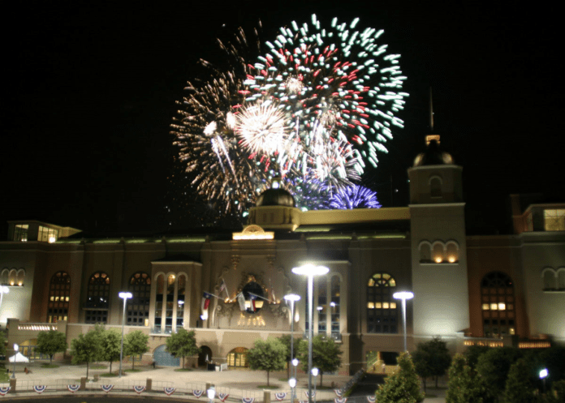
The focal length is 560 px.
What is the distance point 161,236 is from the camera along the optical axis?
244 feet

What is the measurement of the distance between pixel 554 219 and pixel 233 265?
116ft

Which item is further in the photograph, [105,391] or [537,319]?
[537,319]

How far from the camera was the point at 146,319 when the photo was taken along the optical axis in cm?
6731

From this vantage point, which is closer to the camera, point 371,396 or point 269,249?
point 371,396

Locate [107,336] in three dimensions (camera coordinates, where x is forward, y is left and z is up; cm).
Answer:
(5591, 1744, -1351)

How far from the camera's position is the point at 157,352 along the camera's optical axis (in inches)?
2498

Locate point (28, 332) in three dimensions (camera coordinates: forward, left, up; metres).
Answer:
(66.62, 30.13, -15.62)

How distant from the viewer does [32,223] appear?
74875mm

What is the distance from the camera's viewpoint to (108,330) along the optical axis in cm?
5747

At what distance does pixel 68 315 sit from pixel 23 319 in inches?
232

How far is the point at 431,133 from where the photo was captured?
206 feet

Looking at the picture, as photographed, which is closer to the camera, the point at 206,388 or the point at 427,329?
the point at 206,388

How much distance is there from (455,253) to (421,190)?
7.44 m

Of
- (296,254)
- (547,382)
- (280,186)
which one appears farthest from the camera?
(280,186)

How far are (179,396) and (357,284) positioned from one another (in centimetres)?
2449

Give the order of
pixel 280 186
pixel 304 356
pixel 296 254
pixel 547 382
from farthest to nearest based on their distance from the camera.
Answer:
pixel 280 186, pixel 296 254, pixel 304 356, pixel 547 382

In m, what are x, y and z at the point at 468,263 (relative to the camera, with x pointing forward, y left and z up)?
(59.91, -19.90, -6.68)

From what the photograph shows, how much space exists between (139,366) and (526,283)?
42.1 meters

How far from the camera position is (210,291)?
2628 inches

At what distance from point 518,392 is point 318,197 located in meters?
48.2

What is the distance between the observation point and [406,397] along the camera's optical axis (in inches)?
1246

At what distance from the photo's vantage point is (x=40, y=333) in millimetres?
61406
